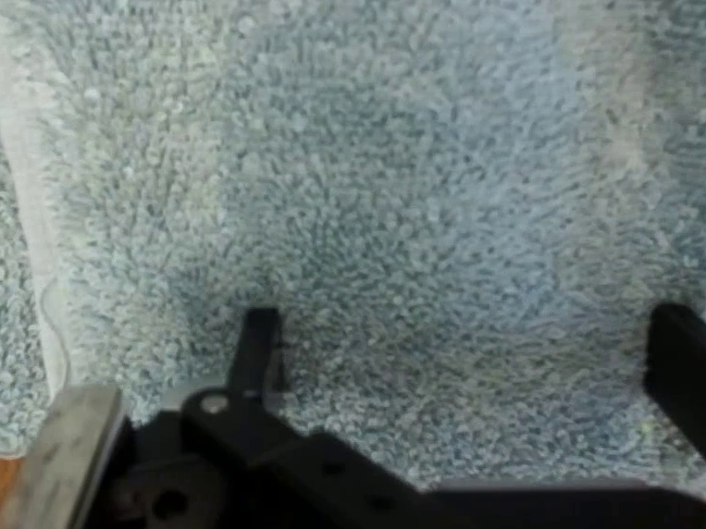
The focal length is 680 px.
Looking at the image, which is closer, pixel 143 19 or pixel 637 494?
pixel 637 494

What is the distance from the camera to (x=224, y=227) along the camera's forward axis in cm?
15.3

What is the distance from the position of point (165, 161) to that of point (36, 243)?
0.120 ft

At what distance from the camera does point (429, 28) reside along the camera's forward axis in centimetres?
13.8

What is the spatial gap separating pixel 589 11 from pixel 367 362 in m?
0.092

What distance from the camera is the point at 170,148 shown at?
147mm

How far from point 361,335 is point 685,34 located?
95 mm

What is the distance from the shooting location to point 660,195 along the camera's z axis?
0.150 metres

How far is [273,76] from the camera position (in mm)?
142

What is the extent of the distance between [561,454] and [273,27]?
0.407 ft

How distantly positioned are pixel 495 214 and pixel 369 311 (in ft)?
0.121

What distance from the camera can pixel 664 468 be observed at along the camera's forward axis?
17.2 cm

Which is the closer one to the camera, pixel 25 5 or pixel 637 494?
pixel 637 494

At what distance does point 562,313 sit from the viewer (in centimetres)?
16.0

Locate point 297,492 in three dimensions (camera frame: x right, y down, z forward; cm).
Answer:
(-0.7, 3.0, 8.8)

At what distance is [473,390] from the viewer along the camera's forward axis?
16.8cm

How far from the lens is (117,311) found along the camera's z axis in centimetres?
16.1

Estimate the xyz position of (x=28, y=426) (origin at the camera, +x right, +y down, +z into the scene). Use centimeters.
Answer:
(-8.2, 4.1, 17.2)

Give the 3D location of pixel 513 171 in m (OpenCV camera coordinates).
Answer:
(0.035, -0.020, 0.148)

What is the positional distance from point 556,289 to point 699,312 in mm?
35
